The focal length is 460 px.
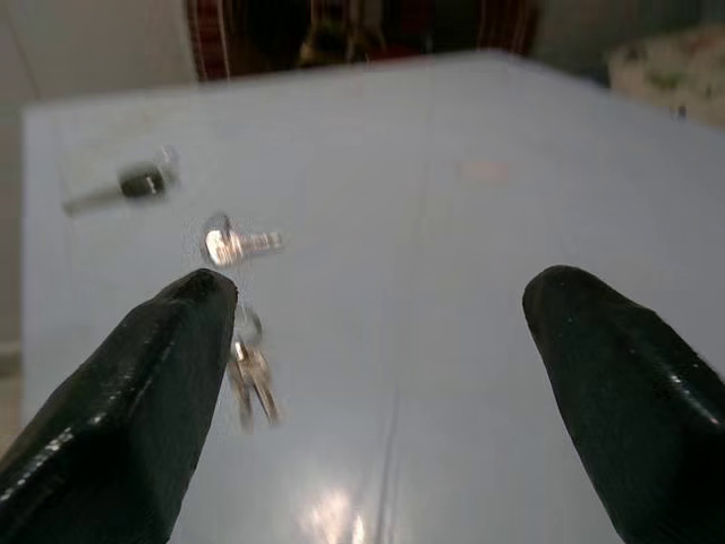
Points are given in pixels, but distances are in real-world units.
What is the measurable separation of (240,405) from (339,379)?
0.047 meters

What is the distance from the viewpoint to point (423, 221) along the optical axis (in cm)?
34.2

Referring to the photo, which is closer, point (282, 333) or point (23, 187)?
point (282, 333)

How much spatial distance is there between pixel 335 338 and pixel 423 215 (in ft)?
0.467

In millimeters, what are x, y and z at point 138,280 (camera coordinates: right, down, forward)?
(-135, 11, 281)

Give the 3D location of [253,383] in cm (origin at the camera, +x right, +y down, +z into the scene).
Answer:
(-5.1, 5.7, 22.0)

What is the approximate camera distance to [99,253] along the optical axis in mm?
303

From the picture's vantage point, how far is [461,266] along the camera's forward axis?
30.0 centimetres

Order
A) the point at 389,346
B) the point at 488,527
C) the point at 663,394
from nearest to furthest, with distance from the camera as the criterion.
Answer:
the point at 663,394
the point at 488,527
the point at 389,346

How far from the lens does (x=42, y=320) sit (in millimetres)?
253

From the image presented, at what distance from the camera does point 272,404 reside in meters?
0.211

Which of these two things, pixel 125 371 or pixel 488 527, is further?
pixel 488 527

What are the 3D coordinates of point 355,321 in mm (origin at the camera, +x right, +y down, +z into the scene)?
(-3, 32, 256)

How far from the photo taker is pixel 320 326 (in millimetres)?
252

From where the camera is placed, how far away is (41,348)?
0.777ft

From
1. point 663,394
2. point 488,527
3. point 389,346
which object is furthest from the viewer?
point 389,346

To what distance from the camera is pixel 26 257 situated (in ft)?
0.976

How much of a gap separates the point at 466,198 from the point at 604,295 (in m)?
0.298

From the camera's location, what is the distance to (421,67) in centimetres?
83.5

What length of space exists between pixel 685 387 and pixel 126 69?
1.058 m

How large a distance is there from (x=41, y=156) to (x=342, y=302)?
0.338 metres

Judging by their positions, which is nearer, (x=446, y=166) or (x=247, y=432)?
(x=247, y=432)

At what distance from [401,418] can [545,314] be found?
0.420ft
